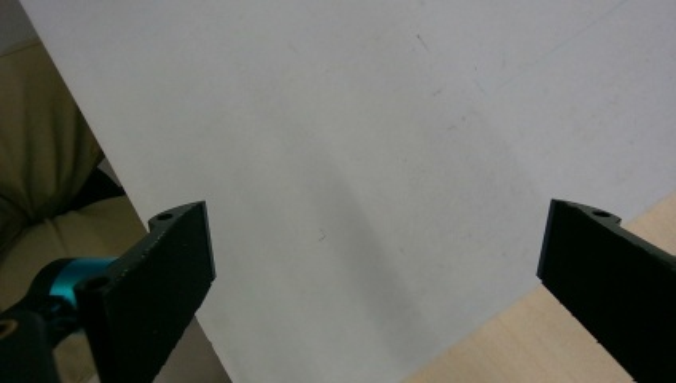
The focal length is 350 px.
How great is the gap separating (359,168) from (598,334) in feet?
0.58

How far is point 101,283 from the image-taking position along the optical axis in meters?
0.06

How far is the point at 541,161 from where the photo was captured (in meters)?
0.24

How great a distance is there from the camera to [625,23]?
0.25 metres

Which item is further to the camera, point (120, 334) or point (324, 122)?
point (324, 122)

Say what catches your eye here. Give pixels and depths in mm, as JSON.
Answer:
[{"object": "mat", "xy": [359, 160], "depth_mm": 241}]

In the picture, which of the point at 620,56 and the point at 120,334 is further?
the point at 620,56

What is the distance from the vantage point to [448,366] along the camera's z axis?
0.769ft

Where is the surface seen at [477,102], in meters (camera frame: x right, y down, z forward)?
(0.099, -0.062, 0.243)

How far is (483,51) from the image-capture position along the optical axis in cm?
24.9

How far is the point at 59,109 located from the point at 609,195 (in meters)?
0.55

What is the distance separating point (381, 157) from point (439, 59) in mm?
83

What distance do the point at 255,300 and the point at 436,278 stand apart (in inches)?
4.73

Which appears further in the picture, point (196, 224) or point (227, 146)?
point (227, 146)

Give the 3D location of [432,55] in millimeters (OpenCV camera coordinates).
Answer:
(69, -98, 250)

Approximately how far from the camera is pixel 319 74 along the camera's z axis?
0.825ft

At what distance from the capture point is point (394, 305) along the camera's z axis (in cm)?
22.6

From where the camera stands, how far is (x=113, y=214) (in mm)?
399
